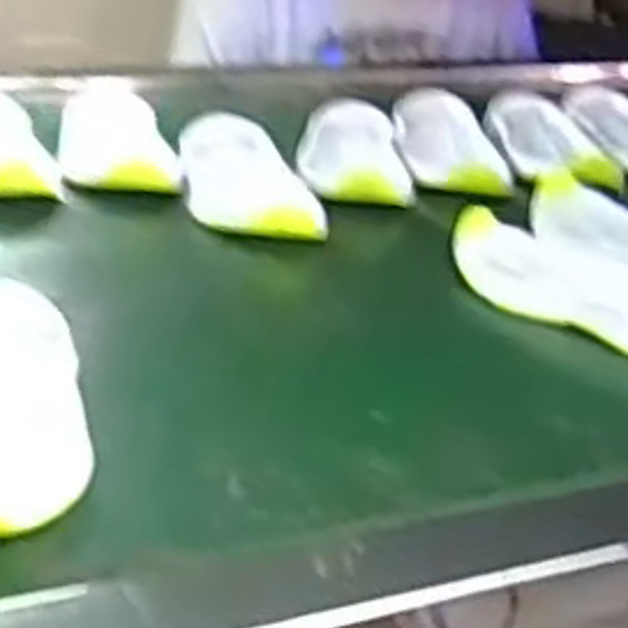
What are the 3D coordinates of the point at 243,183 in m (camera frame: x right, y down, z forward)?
(-0.043, -0.080, 0.803)

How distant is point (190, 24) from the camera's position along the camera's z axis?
1.746m

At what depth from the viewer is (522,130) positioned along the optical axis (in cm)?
96.8

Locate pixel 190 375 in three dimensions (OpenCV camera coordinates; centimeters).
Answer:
(-5.3, 2.6, 56.6)

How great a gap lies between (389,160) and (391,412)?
1.185 feet

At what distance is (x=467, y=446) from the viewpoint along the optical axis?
0.533 metres

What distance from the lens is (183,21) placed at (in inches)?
68.89

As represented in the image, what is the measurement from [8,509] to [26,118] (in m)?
0.461

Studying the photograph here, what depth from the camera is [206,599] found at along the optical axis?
411 millimetres

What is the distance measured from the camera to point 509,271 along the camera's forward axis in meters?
0.698

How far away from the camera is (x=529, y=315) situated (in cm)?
67.7

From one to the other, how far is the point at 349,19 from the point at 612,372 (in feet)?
4.122

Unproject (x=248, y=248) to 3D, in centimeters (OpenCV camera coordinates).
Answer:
(-3.7, -3.7, 73.4)

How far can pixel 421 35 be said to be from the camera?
1830 mm

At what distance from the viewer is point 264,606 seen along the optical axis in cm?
40.8

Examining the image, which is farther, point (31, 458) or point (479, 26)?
point (479, 26)

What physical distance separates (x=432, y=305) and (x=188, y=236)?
0.156 m

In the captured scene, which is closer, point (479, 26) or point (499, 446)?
point (499, 446)

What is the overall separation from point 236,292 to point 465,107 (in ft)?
1.247

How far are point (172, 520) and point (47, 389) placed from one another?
94 mm
